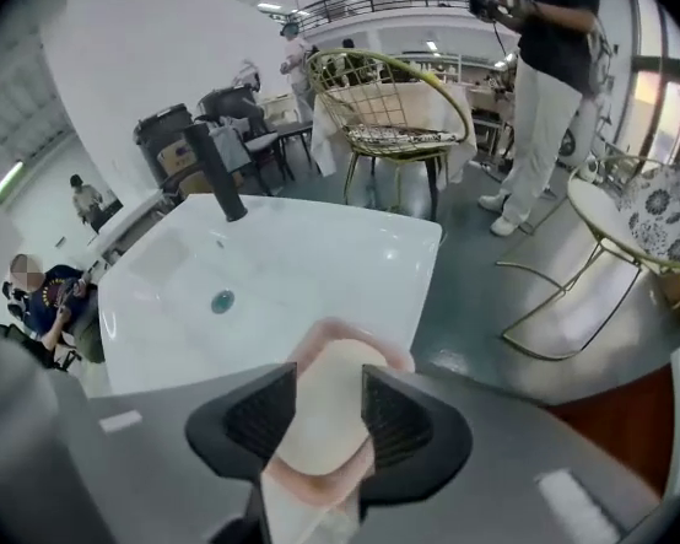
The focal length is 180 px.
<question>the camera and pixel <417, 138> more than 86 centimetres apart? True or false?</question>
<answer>false</answer>
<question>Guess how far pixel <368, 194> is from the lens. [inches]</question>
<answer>Estimated at 48.1 inches.</answer>
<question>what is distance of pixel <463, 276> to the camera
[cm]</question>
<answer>I'd say 74.7 centimetres.</answer>
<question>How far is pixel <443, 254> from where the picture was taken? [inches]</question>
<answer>32.8 inches.</answer>
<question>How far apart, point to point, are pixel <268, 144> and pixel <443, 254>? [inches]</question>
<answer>roughly 49.5 inches</answer>
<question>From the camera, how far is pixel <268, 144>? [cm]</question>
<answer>Around 105.1 centimetres.</answer>
